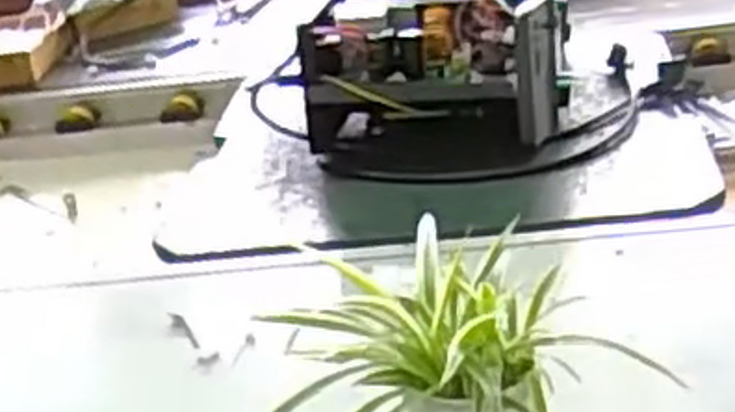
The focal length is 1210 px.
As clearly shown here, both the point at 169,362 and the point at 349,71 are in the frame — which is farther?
the point at 349,71

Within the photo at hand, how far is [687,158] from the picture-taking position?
1258mm

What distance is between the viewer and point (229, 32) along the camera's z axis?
1986 mm

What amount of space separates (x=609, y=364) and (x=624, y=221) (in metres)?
0.28

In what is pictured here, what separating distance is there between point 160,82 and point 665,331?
3.397 ft

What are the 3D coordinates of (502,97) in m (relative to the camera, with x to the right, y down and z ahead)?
(0.152, -0.123, 1.358)

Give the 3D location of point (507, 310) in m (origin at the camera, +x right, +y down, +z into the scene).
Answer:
(0.097, 0.073, 0.835)

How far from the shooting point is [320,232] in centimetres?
125.9

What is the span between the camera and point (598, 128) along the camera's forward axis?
4.483 feet

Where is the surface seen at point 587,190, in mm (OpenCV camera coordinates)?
(227, -16, 1236)

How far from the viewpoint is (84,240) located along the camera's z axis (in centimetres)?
156.2

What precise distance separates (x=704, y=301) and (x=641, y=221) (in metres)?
0.18

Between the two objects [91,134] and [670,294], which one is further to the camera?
[91,134]

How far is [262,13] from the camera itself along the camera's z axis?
2.05 m

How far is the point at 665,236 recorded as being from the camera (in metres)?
1.11

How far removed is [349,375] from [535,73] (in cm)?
58.5

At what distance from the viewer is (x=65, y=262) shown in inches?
59.58

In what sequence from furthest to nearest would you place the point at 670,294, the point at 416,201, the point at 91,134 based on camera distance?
1. the point at 91,134
2. the point at 416,201
3. the point at 670,294

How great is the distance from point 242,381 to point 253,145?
50.4cm

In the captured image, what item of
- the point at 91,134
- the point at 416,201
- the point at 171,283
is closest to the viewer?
the point at 171,283

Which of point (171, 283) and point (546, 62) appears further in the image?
point (546, 62)

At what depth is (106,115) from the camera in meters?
1.80

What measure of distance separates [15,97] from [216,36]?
33.0cm
